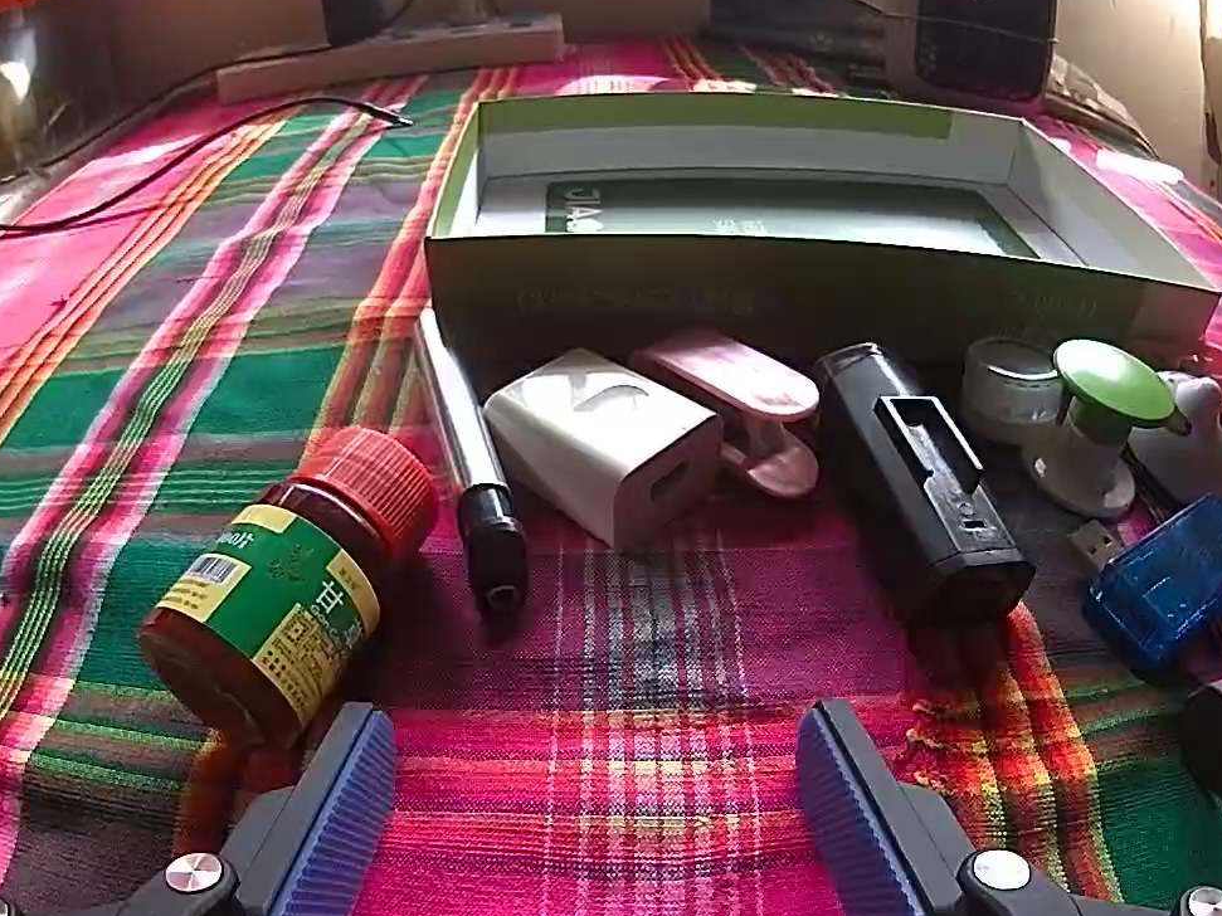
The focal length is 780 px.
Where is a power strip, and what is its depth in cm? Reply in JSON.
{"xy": [394, 54], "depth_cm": 46.5}
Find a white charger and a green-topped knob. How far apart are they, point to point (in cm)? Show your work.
White charger: pixel (608, 444), depth ≈ 14.7 cm
Green-topped knob: pixel (1105, 419), depth ≈ 14.9 cm
Difference in the image plane ≈ 11.5 cm
Depth difference = 14.9 - 14.7 = 0.2 cm
Total distance = √(difference in the image plane² + depth difference²) = √(11.5² + 0.2²) = 11.5 cm
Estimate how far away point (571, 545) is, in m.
0.16
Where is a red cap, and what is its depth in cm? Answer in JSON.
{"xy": [373, 490], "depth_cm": 13.2}
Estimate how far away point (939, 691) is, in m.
0.13
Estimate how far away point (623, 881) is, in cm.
10.9
